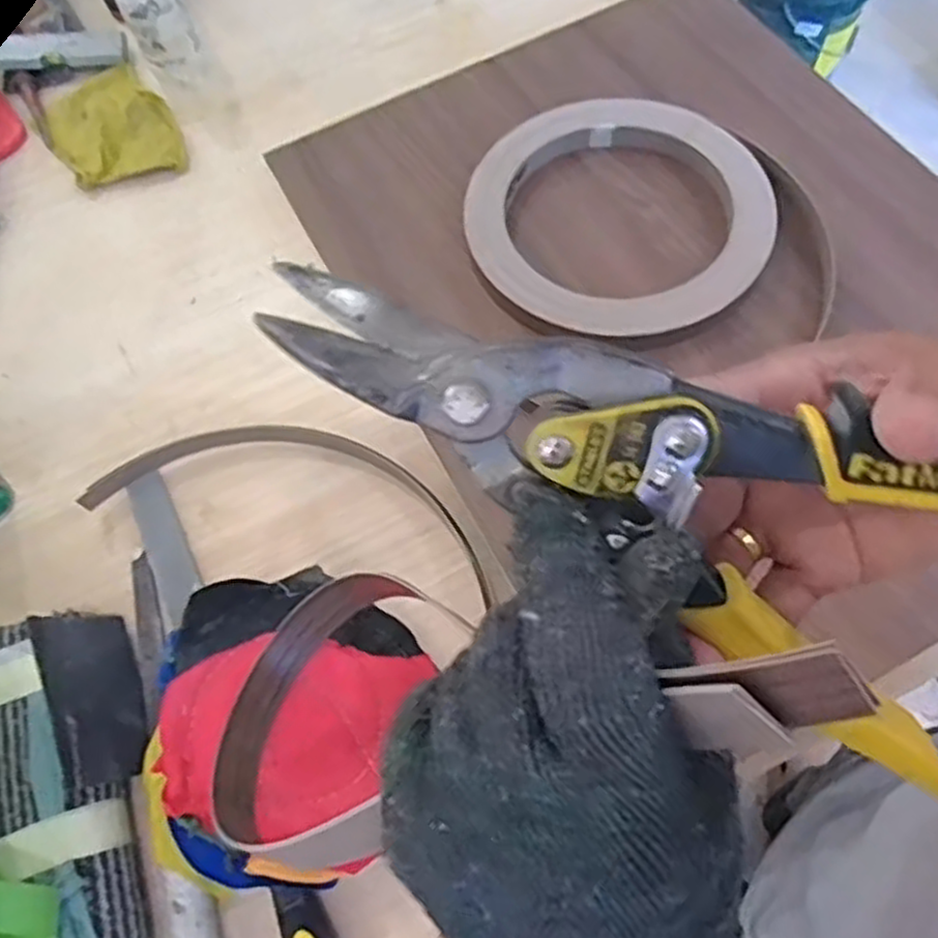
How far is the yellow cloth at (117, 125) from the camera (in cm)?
74.9
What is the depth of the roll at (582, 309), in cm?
62.4
